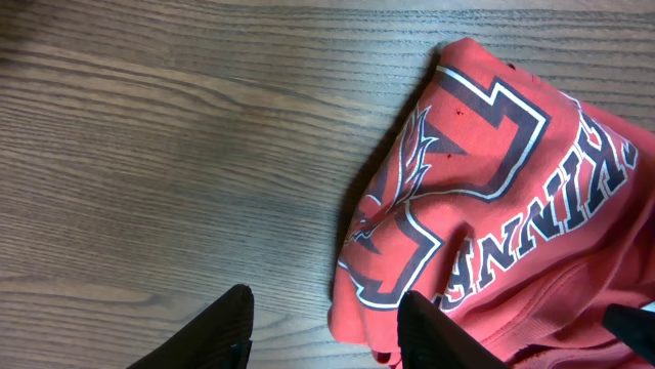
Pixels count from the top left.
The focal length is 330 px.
Input: Horizontal alignment with the red T-shirt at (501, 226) requires moving which way, left or right?
Output: right
Input: What's the remaining forward stroke to the red T-shirt (millimeters)? Just the number.
Output: 77
